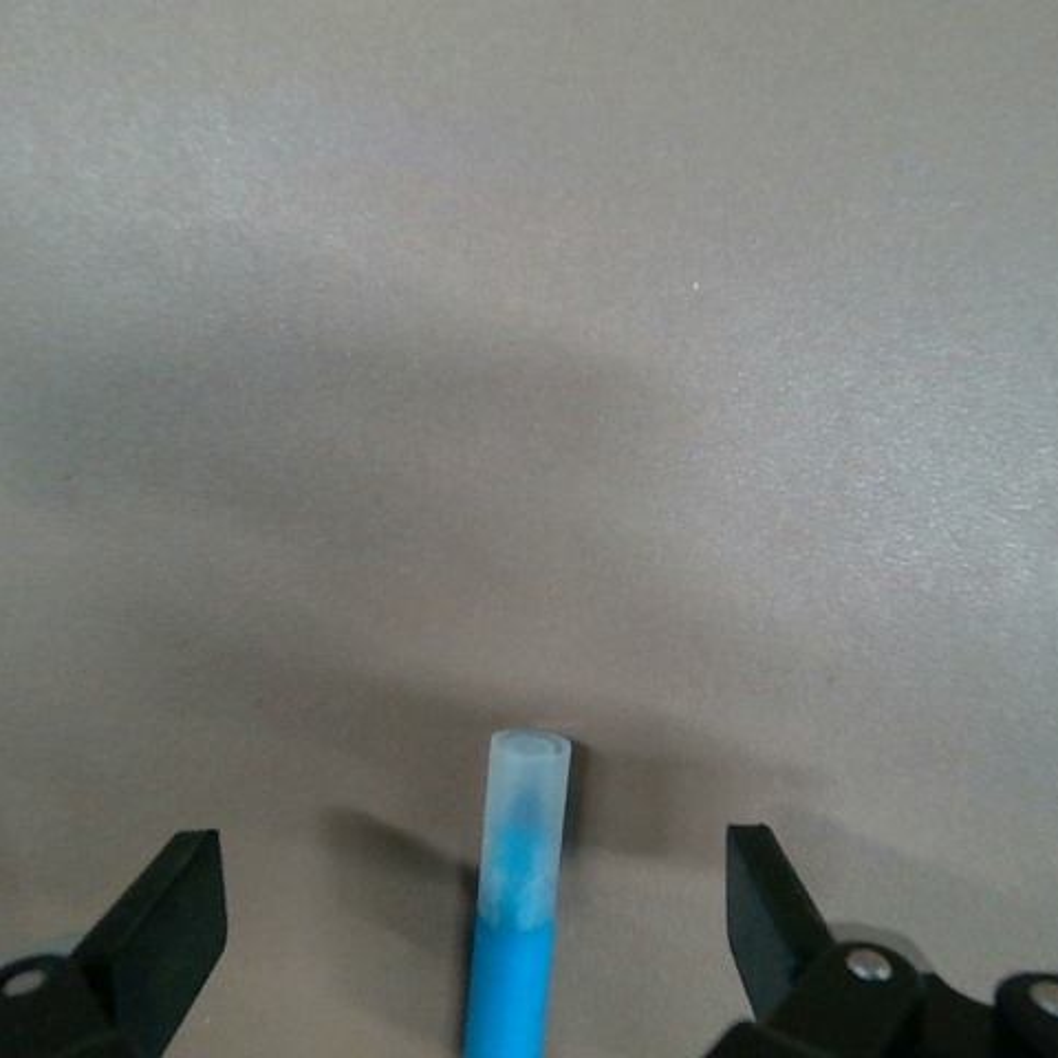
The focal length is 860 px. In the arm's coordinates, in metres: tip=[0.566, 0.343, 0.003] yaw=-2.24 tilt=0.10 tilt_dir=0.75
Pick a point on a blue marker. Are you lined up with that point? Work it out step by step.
Blue marker: at (521, 951)
Going straight down, the gripper lands at: (475, 843)
Offset right in the image: about 0.008 m
Offset up in the image: about -0.019 m
Image right, in the arm's axes = (cos(yaw), sin(yaw)) = (cos(-2.24), sin(-2.24)) = (-0.620, -0.784)
Image up, in the arm's axes = (-sin(yaw), cos(yaw)) = (0.784, -0.620)
Move = offset right * image right + offset up * image up = 0.008 * (-0.620, -0.784) + (-0.019) * (0.784, -0.620) = (-0.020, 0.006) m
Target = tip + move = (0.566, 0.343) + (-0.020, 0.006) = (0.546, 0.349) m
Length of the move = sqrt((-0.020)^2 + 0.006^2) = 0.021 m
Lined up (within 0.02 m)? 0.021 >= 0.02, so no
